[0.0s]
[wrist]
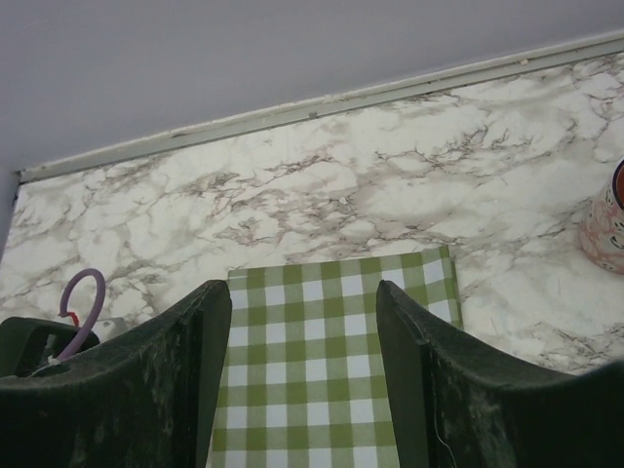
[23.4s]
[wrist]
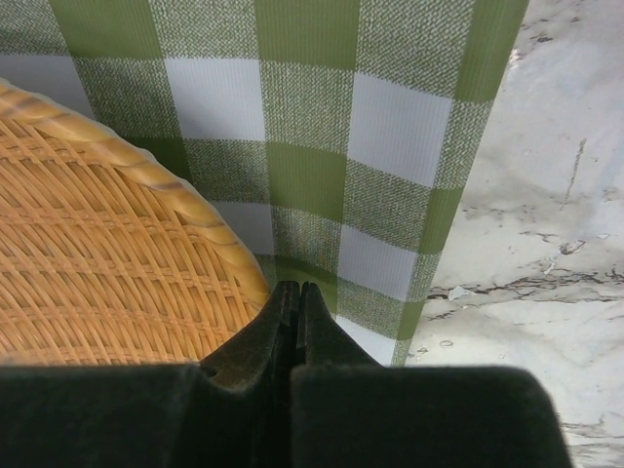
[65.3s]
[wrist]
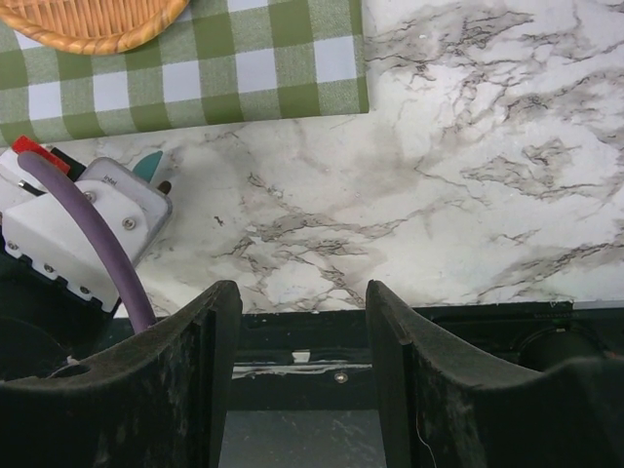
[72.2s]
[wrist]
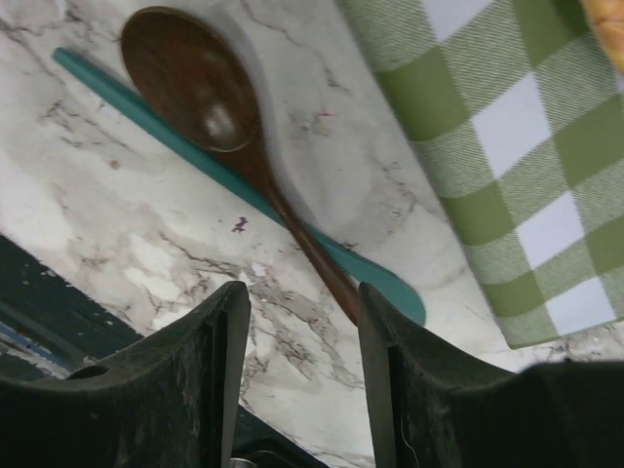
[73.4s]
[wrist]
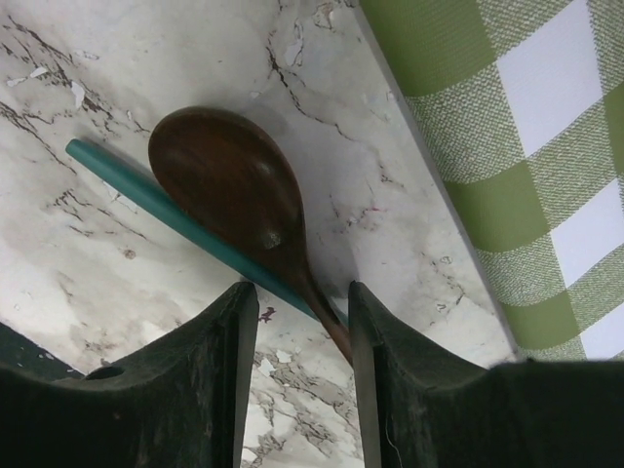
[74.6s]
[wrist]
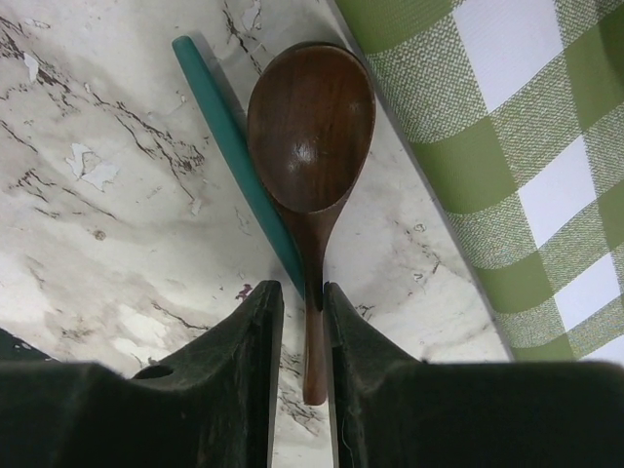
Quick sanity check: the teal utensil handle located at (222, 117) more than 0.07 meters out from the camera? yes
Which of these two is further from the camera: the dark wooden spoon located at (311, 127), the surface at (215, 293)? the surface at (215, 293)
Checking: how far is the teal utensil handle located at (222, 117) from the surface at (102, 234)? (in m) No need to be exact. about 0.06 meters
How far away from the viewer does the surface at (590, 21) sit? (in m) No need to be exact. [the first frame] about 0.54 meters
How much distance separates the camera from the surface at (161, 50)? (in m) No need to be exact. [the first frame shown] about 0.57 meters
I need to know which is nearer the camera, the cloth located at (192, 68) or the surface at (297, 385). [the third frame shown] the cloth located at (192, 68)
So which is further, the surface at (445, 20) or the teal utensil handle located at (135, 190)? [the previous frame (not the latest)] the teal utensil handle located at (135, 190)
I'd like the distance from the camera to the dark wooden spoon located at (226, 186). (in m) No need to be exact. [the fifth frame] about 0.11 meters
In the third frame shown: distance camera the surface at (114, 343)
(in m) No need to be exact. about 0.42 meters
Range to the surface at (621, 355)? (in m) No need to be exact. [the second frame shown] about 0.19 meters
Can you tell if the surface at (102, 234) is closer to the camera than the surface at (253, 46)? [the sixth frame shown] no
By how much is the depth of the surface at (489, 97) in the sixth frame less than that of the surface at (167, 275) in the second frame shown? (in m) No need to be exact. 0.06 meters
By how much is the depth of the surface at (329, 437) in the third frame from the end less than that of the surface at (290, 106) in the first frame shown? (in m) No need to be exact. 0.36 meters
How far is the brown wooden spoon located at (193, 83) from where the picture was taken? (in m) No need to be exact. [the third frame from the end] about 0.12 meters
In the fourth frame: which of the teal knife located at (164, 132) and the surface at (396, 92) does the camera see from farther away the teal knife located at (164, 132)
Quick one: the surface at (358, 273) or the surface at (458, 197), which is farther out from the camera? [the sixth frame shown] the surface at (358, 273)
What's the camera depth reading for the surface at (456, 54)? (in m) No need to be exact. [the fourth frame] about 0.12 meters
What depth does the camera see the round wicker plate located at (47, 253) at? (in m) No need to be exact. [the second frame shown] about 0.16 meters
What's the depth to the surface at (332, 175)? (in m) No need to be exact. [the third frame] about 0.31 meters
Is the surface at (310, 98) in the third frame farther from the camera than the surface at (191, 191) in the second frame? yes
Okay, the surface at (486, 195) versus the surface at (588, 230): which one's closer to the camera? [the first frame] the surface at (588, 230)
